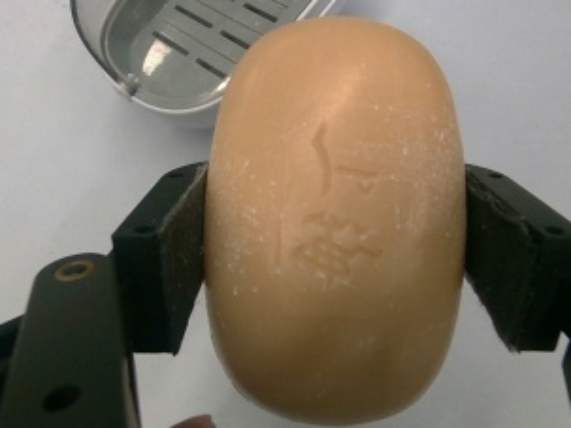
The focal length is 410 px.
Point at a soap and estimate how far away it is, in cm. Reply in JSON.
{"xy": [336, 187], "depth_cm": 7.7}
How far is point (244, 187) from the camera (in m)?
0.081
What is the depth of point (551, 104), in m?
0.203
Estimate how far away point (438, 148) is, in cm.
8.5
